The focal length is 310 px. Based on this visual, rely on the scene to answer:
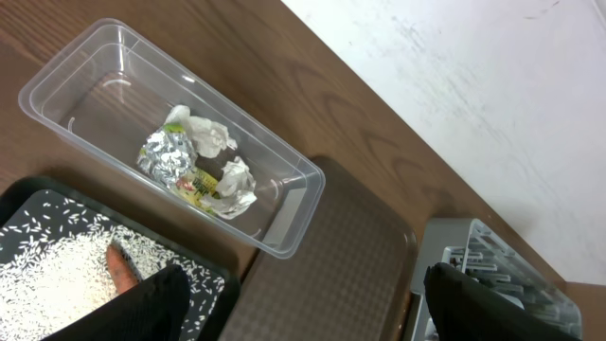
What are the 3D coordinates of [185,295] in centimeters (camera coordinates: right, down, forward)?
(-3.7, 3.8, 9.5)

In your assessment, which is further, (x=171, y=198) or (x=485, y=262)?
(x=485, y=262)

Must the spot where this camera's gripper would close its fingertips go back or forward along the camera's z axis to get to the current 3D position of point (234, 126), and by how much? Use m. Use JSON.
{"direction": "forward", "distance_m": 0.317}

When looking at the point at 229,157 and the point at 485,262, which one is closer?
the point at 229,157

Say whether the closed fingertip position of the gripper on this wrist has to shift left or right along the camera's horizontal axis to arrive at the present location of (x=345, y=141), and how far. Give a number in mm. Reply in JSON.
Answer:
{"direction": "right", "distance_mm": 77}

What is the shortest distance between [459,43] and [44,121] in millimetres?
559

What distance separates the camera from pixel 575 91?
1.571 ft

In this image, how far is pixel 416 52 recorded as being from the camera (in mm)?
541

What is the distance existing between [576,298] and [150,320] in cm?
126.7

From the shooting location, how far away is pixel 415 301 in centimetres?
59.9

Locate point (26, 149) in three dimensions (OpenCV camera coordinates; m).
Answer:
(-0.313, -0.025, 0.341)

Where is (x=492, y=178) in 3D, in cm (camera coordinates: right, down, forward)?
(44.2, 1.7, 72.0)

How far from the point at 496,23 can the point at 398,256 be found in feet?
1.403

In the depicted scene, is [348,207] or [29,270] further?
[348,207]

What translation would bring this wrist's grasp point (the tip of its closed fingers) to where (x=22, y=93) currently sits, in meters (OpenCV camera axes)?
(-0.254, -0.104, 0.180)

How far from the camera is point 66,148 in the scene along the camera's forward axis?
36.1cm

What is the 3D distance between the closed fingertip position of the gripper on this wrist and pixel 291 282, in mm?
408

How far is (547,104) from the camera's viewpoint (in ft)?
1.689

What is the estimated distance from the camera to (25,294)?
12.52 inches

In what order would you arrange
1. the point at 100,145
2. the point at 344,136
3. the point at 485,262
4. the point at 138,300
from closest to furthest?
the point at 138,300 → the point at 100,145 → the point at 344,136 → the point at 485,262

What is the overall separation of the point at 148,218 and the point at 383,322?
17.21 inches

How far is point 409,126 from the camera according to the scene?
69.7 cm

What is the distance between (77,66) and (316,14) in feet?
1.312

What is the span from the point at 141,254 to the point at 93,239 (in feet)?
0.182

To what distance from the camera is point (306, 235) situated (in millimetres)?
507

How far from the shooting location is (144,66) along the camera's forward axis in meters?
0.375

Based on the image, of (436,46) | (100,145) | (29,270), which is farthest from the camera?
(436,46)
